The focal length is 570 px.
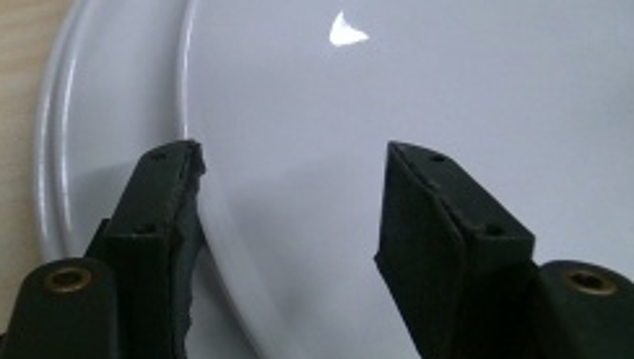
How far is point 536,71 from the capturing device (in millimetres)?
192

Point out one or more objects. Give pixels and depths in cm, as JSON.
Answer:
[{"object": "top plate", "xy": [474, 42], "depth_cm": 18.6}]

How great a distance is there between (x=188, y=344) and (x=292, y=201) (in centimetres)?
3.9

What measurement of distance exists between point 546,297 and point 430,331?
1.8 centimetres

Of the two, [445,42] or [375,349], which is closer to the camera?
[375,349]

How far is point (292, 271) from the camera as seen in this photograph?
109 mm

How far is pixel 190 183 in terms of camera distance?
9.0 cm

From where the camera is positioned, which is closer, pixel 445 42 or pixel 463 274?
pixel 463 274

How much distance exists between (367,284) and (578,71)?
0.399ft

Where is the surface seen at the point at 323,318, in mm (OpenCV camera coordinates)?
(1, 26, 105)

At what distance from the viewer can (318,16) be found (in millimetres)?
158

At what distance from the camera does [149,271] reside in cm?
7.1

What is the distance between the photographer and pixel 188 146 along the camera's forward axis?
97 mm

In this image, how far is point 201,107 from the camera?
0.118 m

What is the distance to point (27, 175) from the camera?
0.120 m

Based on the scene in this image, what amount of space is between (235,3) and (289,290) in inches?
2.85

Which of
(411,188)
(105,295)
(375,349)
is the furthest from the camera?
(375,349)

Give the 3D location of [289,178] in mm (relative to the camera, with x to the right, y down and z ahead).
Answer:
(-6, 0, 125)
